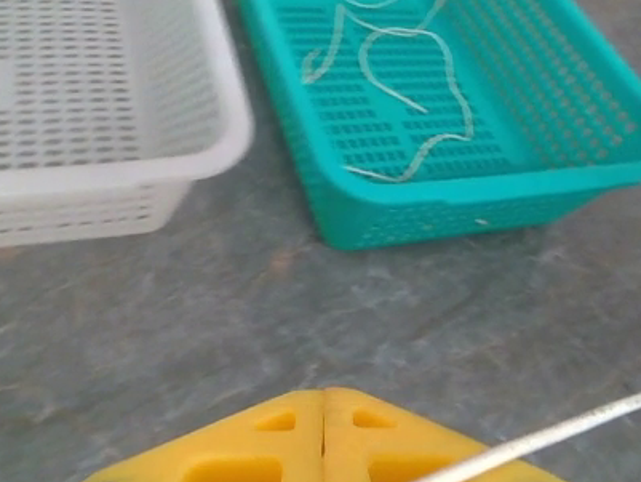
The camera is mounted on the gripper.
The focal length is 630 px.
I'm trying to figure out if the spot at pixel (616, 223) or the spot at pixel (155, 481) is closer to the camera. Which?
The spot at pixel (155, 481).
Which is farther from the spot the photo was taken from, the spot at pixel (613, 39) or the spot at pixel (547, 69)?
The spot at pixel (613, 39).
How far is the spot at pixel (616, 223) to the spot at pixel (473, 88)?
16.3 centimetres.
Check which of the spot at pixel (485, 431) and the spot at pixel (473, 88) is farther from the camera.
The spot at pixel (473, 88).
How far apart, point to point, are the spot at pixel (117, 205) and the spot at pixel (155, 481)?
27.9 centimetres.
